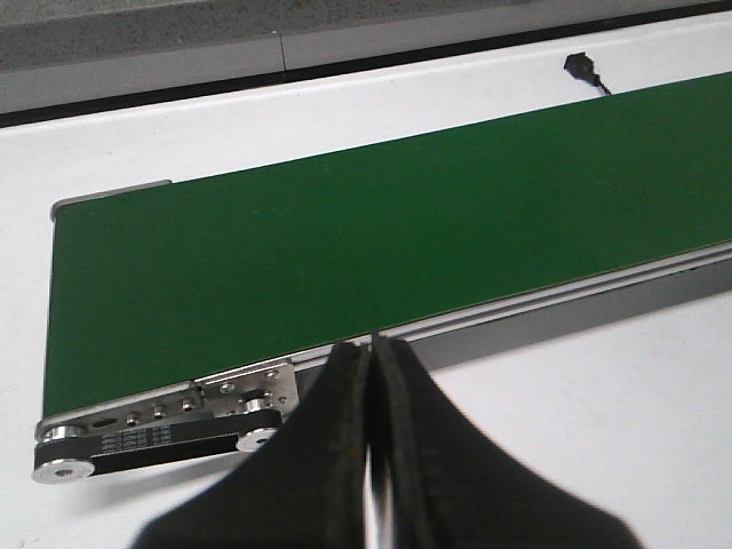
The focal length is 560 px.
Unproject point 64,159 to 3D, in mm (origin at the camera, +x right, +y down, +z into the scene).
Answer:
(-267, -81, 503)

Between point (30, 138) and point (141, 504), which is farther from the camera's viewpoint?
point (30, 138)

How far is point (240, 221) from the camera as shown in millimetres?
371

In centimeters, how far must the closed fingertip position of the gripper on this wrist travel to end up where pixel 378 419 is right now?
1.2

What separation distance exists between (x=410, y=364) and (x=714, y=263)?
347mm

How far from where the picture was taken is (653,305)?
409 millimetres

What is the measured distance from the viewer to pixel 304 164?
0.402 metres

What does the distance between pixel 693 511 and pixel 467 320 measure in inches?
6.73

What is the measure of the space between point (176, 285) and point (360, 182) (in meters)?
0.140

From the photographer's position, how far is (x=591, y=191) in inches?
15.25

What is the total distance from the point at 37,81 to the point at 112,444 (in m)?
0.375

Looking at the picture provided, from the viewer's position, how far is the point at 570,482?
0.337 m

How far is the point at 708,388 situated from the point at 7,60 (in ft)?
1.978

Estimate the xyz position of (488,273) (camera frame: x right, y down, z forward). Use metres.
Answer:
(0.074, 0.014, 0.343)

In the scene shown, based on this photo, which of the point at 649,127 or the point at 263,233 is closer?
the point at 263,233

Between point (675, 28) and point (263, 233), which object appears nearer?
point (263, 233)

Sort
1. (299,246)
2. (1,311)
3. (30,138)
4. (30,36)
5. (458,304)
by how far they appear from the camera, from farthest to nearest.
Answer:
(30,138), (30,36), (1,311), (299,246), (458,304)

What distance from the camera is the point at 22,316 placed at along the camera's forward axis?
40.5cm

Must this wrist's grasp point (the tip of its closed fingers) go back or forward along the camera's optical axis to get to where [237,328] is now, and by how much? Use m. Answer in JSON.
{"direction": "forward", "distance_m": 0.205}

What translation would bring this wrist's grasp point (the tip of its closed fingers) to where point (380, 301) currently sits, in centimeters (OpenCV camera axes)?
(0.8, -0.4, 21.6)

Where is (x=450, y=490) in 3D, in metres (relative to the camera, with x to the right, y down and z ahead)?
(0.009, 0.026, 0.062)

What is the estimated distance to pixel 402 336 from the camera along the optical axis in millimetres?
324

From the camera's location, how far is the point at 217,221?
14.59 inches

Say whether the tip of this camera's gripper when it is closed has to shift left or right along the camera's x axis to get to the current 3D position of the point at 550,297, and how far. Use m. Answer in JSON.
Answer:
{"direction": "right", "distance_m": 0.112}

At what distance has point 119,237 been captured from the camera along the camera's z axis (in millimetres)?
362

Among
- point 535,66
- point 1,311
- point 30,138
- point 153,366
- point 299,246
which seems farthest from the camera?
point 535,66

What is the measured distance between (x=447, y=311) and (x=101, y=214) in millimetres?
234
